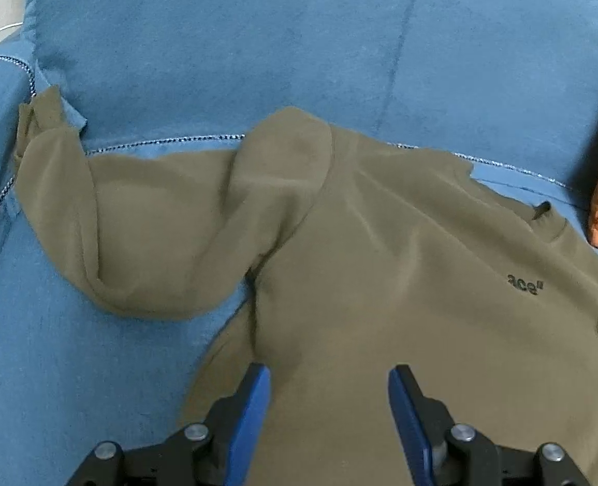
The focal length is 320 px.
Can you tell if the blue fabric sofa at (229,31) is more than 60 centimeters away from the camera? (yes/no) no
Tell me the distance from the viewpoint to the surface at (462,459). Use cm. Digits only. 5.7
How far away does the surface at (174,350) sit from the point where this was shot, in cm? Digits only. 19.7
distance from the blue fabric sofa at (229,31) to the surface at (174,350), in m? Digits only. 0.284
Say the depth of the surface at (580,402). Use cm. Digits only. 20.0
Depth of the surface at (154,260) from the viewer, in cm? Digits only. 23.1
